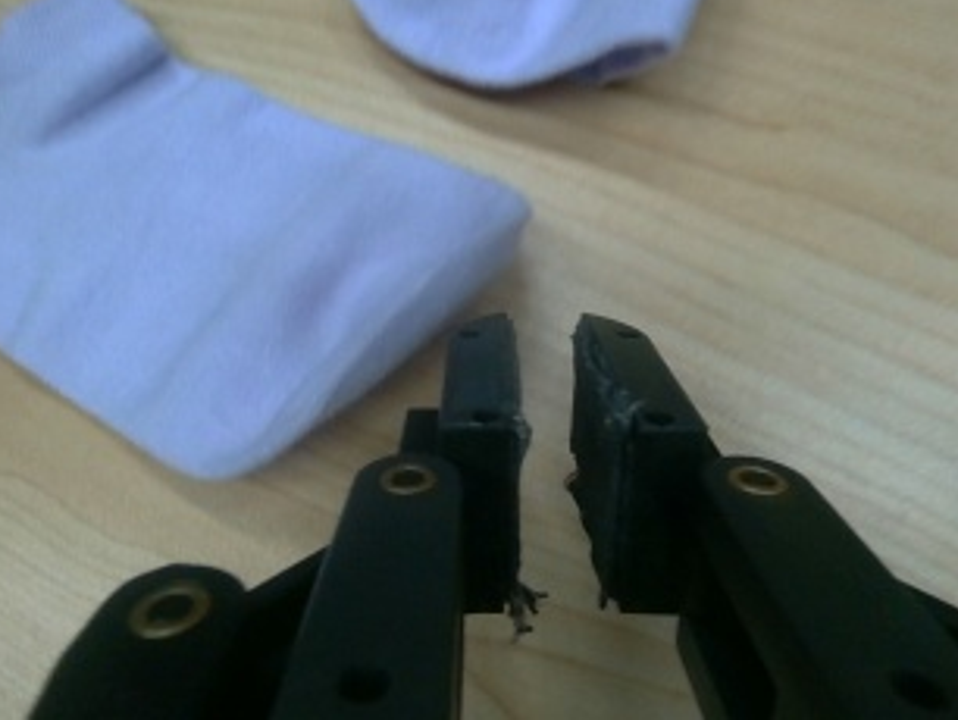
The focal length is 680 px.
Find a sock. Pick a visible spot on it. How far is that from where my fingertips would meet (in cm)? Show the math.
Where the fingertips would meet: at (528, 383), depth: about 11.2 cm
Sock: at (205, 255), depth: about 14.8 cm
Ahead = object depth - fingertip depth = 14.8 - 11.2 = 3.6 cm
Right of the fingertips: about -6.7 cm
Down from the fingertips: about -2.6 cm
Straight-line distance = sqrt(ahead^2 + right^2 + down^2) = sqrt(3.6^2 + (-6.7)^2 + (-2.6)^2) = 8.0 cm
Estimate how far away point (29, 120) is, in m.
0.163
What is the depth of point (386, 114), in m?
0.163
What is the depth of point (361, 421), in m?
0.134
